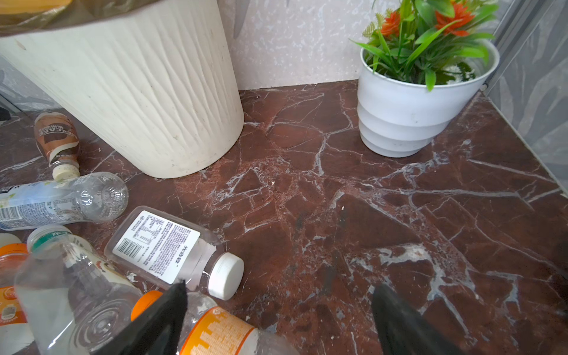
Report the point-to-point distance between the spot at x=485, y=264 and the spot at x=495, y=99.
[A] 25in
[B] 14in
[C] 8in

B

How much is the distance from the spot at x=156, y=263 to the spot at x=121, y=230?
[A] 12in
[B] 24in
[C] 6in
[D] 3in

D

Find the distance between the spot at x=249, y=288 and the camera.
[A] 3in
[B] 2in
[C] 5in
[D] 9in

D

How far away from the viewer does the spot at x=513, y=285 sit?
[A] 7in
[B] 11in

A

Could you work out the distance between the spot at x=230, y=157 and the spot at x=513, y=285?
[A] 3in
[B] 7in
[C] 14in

C

